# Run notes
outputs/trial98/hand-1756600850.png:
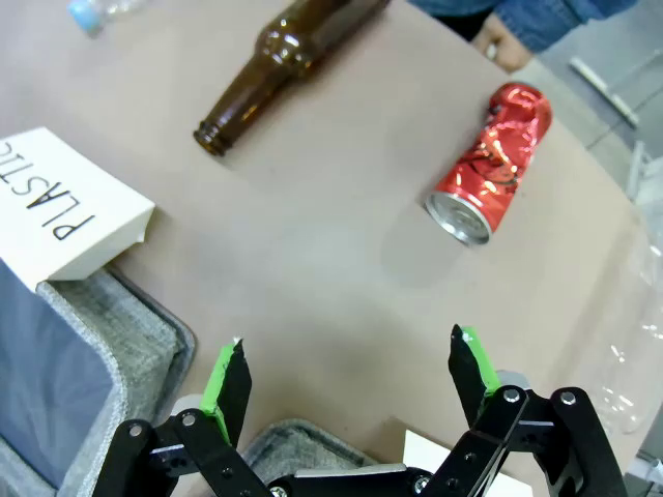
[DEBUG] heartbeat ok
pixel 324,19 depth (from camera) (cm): 22.1
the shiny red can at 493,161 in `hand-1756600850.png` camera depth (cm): 22.9
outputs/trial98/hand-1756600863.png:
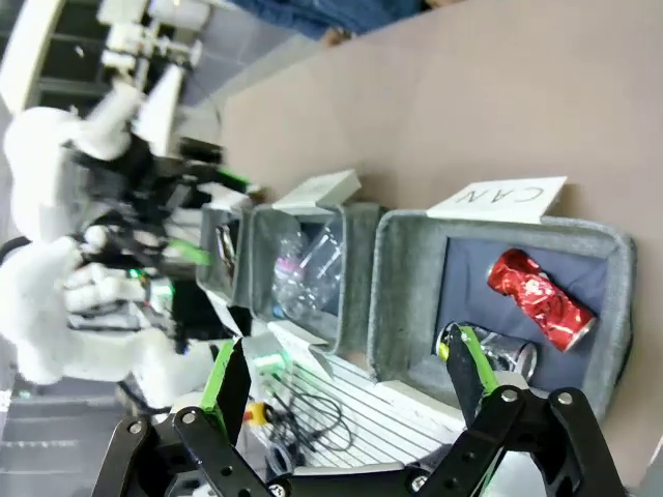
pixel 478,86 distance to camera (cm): 44.5
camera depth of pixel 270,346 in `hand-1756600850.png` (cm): 24.4
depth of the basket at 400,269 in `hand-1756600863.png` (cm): 47.5
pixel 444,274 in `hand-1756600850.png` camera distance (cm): 26.2
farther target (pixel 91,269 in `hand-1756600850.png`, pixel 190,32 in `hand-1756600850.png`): pixel 190,32 in `hand-1756600850.png`
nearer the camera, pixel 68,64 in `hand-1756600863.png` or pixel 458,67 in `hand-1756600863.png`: pixel 458,67 in `hand-1756600863.png`
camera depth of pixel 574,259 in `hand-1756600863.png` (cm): 34.2
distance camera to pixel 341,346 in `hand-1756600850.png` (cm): 24.9
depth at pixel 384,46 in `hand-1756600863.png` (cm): 58.5
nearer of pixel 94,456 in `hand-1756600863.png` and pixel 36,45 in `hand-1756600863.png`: pixel 94,456 in `hand-1756600863.png`
